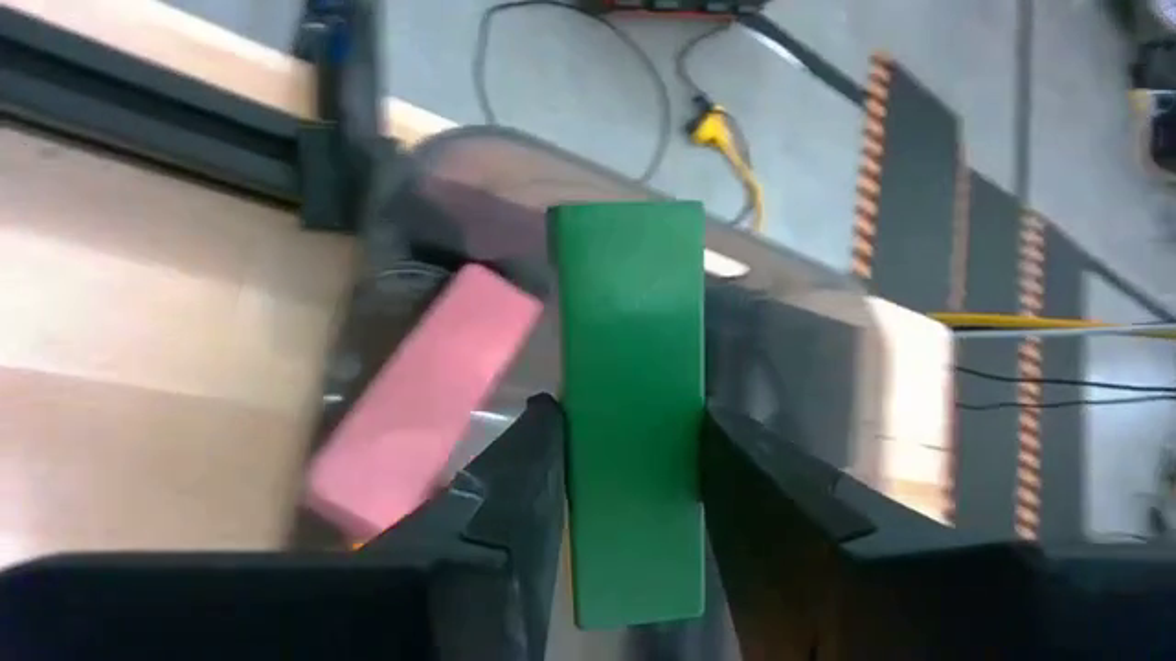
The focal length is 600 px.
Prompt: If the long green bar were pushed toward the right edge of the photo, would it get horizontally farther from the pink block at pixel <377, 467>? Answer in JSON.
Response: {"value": "yes"}

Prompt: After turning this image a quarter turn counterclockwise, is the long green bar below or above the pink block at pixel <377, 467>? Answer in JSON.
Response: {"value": "above"}

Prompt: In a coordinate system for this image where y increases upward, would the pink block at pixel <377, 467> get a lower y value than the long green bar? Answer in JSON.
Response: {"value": "yes"}

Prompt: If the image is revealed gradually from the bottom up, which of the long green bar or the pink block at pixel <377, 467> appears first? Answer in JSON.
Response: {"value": "the pink block"}

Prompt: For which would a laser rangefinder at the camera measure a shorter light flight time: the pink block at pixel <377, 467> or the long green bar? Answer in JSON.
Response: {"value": "the long green bar"}

